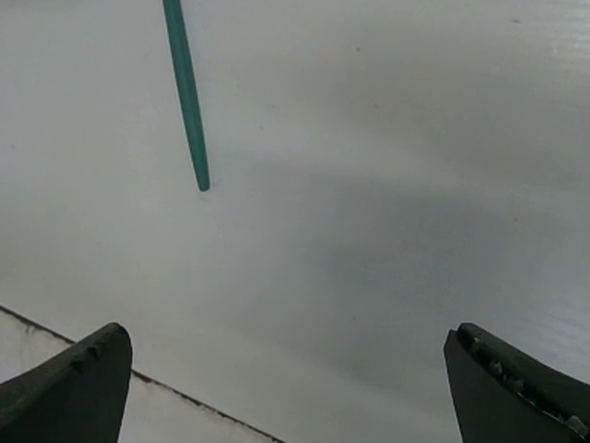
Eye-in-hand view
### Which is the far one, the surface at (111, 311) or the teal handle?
the surface at (111, 311)

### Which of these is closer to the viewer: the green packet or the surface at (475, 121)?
I don't see a green packet.

